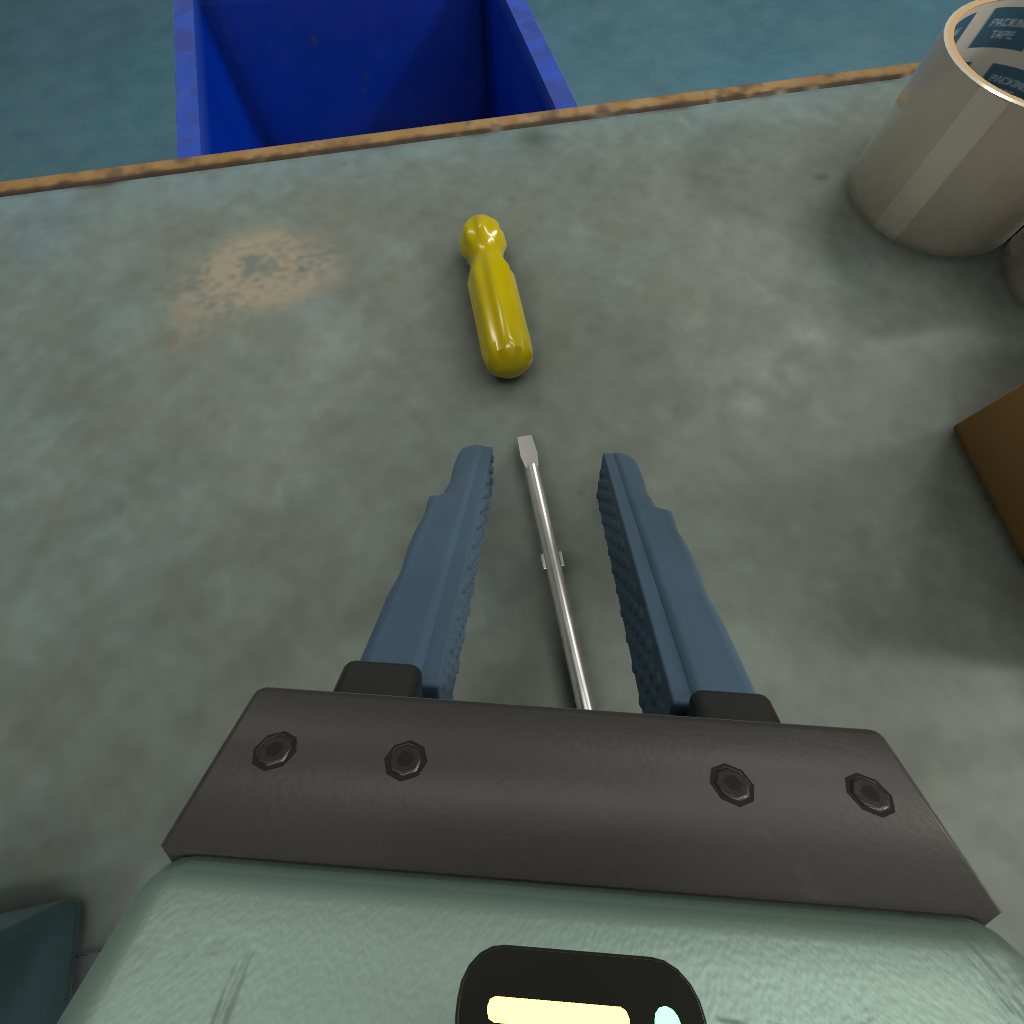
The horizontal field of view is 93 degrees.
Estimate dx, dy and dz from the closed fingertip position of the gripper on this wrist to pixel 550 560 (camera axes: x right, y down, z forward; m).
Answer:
(0.002, 0.032, 0.008)

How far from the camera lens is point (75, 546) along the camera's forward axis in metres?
0.18

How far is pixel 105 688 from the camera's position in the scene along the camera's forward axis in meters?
0.17

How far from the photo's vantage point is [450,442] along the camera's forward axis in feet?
0.65

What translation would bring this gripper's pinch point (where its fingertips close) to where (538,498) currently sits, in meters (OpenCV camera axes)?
(-0.002, 0.009, 0.017)

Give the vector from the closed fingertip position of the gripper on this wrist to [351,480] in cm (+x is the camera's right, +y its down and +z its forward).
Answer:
(-7.6, 0.1, 2.6)

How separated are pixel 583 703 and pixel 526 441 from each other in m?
0.10

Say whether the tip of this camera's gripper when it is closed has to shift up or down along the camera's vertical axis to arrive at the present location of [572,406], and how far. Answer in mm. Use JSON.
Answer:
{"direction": "up", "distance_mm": 31}

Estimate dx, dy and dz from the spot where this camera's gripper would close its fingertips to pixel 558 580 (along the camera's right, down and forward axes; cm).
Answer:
(0.5, 3.9, 0.5)

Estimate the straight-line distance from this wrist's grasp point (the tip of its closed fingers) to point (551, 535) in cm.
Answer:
2.6

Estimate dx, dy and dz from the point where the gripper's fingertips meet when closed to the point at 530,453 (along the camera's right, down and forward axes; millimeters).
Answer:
(-4, -9, 25)

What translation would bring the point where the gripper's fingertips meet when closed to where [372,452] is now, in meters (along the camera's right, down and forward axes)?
(-0.069, -0.010, 0.030)

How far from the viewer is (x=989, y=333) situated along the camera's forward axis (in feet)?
0.71

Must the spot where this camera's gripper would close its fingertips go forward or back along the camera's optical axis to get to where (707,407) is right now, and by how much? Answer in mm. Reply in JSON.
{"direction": "forward", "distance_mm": 37}

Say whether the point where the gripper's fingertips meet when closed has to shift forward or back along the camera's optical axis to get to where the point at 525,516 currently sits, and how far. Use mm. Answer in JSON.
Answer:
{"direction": "forward", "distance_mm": 20}

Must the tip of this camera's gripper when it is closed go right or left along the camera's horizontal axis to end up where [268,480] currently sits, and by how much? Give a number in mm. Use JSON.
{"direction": "left", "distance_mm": 110}

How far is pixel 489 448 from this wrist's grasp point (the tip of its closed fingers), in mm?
21

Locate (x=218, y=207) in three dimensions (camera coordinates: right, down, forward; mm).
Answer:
(-151, -157, 248)
